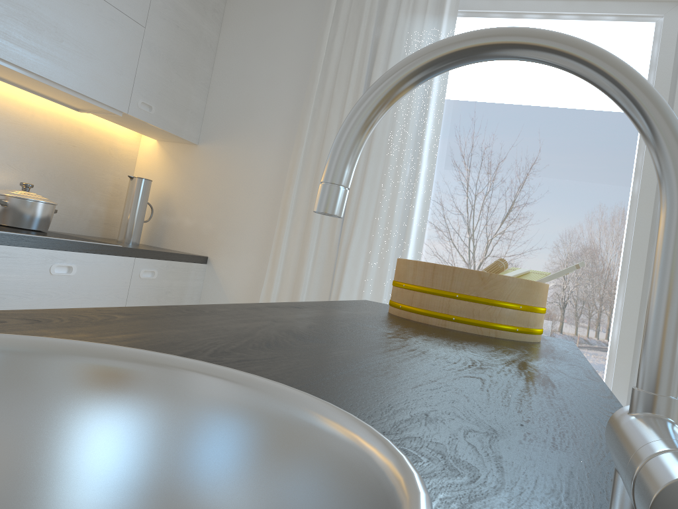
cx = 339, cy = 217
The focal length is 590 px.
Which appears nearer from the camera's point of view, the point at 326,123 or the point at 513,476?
the point at 513,476

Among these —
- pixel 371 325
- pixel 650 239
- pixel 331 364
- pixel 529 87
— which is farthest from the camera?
pixel 529 87

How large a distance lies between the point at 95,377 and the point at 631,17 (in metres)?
2.92

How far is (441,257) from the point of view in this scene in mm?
2864

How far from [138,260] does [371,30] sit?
159 cm

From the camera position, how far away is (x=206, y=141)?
3.27 meters

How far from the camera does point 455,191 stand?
2882 millimetres

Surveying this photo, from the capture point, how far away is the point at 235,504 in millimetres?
429

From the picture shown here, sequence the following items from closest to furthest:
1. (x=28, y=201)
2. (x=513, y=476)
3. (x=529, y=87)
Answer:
(x=513, y=476) < (x=28, y=201) < (x=529, y=87)

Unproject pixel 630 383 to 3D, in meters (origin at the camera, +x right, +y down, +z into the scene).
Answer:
(1.27, 0.72, 2.55)

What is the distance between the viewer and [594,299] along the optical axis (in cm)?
262

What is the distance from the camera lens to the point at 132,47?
269cm

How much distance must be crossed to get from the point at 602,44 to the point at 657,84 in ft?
1.03

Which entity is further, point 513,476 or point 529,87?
point 529,87

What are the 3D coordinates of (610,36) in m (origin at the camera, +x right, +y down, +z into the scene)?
(1.27, -0.85, 2.74)

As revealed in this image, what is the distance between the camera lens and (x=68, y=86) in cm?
238

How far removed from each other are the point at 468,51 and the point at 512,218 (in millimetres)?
2651

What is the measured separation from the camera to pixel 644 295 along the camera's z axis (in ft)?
8.46

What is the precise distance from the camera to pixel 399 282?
4.64ft

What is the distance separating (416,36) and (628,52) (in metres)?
0.98

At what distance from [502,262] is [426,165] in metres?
1.24

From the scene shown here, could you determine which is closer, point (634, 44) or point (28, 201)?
point (28, 201)

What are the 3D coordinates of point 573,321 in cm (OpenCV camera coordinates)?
(106, 47, 264)
